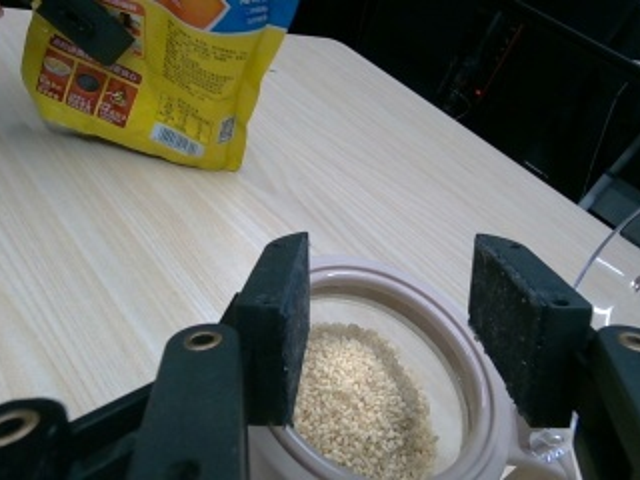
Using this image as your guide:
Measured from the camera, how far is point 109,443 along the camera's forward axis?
0.212 feet

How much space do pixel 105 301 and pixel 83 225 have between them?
0.05 metres

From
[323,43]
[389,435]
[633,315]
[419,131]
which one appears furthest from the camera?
[323,43]

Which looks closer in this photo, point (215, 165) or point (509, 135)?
point (215, 165)

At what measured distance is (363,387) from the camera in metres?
0.13

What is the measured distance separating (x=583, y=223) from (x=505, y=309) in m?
0.46

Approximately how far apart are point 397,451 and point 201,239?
0.580 ft

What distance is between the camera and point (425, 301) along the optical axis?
0.14 meters

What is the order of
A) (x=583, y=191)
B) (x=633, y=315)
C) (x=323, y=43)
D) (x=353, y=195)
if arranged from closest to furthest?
(x=633, y=315)
(x=353, y=195)
(x=323, y=43)
(x=583, y=191)

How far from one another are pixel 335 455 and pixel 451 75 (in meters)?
1.83

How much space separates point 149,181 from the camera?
11.24 inches

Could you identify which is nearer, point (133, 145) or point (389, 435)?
point (389, 435)

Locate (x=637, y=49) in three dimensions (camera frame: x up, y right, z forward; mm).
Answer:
(642, 1063, 1370)

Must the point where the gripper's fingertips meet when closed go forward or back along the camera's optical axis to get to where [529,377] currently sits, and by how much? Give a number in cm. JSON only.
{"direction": "back", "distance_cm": 3.8}

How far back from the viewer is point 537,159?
1725 millimetres

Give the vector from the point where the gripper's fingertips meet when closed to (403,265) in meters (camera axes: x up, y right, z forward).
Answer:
(-0.011, 0.041, 0.191)

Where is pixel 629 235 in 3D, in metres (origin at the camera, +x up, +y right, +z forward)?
(0.001, 0.087, 0.115)

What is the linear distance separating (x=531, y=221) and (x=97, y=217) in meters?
0.38

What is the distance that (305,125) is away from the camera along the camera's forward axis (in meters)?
0.42

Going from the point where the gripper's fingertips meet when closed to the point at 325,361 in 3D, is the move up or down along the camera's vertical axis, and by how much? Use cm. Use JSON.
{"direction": "down", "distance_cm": 3.2}

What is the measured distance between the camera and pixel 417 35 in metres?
1.54

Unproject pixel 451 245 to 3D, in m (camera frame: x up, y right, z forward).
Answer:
(-0.004, 0.105, 0.342)

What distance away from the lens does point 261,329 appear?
7.3 cm

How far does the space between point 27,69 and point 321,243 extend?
0.19 meters

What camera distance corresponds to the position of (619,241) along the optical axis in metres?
0.12

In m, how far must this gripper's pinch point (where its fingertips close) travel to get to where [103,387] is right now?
0.14

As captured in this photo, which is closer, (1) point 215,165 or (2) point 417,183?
(1) point 215,165
